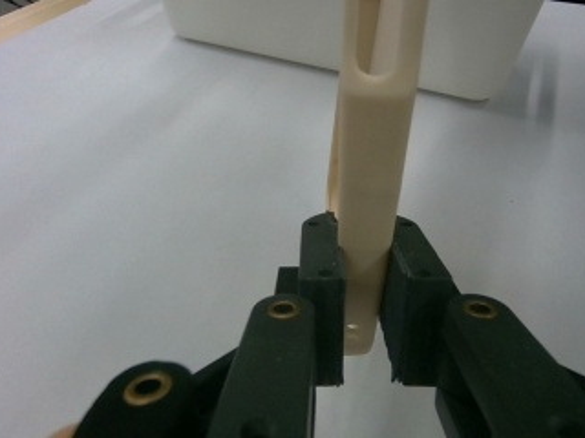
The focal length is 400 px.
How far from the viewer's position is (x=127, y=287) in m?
0.185

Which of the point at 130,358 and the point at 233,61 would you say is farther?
the point at 233,61

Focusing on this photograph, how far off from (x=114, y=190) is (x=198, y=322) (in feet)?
0.326

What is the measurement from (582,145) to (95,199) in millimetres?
292

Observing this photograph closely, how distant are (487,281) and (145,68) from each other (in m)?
0.285

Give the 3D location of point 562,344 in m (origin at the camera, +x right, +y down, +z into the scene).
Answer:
(0.112, 0.052, 0.155)

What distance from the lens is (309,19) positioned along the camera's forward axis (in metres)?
0.269

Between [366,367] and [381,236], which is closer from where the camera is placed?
[381,236]

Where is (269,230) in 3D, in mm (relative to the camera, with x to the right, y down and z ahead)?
(-11, 6, 203)

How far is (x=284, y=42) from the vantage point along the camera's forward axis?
292mm

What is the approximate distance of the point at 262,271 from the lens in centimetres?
18.7

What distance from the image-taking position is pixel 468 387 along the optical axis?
0.064 meters

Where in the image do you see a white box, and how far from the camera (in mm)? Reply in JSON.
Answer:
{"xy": [448, 46], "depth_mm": 240}

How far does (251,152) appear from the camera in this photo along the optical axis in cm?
24.4

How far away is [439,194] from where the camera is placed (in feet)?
0.703

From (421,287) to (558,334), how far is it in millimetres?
126

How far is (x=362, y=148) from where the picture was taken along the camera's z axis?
2.88 inches

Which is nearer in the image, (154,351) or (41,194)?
(154,351)
